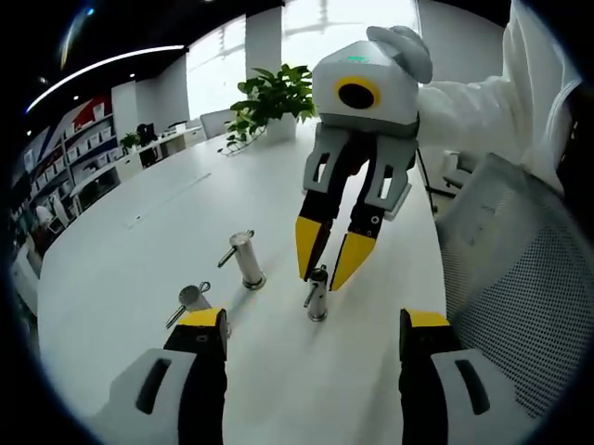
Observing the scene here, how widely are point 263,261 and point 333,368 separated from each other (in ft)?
0.495

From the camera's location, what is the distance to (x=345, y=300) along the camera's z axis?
19.2 centimetres

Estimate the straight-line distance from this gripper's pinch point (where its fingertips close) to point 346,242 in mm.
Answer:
57

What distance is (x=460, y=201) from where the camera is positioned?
24.8 cm

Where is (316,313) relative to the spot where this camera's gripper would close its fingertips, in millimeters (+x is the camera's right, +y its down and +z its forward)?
(2, 22, 54)

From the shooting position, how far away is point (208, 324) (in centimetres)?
8.0

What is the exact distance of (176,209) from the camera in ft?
1.164

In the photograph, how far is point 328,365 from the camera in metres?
0.137

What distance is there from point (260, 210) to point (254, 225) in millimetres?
44

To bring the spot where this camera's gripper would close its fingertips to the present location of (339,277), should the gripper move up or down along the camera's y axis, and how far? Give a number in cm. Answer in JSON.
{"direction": "up", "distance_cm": 2.1}

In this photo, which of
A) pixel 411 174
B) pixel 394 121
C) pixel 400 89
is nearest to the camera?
pixel 400 89

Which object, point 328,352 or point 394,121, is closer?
point 394,121

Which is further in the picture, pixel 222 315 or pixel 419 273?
pixel 419 273

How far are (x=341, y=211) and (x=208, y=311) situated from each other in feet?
0.886

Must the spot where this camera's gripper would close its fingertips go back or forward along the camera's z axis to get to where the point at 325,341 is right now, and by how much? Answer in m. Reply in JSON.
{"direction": "forward", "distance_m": 0.041}

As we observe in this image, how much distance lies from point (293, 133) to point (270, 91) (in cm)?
22.5

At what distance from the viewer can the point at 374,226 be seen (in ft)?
0.442

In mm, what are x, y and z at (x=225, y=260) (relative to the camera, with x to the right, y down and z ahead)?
(-74, 30, 159)

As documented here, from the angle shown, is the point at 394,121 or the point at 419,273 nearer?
the point at 394,121

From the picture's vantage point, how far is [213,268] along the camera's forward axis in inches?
8.94

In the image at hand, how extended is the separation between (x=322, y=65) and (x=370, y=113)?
0.045 metres

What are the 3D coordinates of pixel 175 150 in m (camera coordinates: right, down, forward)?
(-2.311, -1.310, 2.620)

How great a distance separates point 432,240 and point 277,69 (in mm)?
2841

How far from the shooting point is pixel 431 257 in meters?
0.236

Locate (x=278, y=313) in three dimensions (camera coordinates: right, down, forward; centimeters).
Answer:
(-3.1, 8.7, 18.1)

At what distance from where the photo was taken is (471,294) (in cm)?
17.3

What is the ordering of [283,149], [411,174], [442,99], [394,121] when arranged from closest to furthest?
1. [394,121]
2. [442,99]
3. [411,174]
4. [283,149]
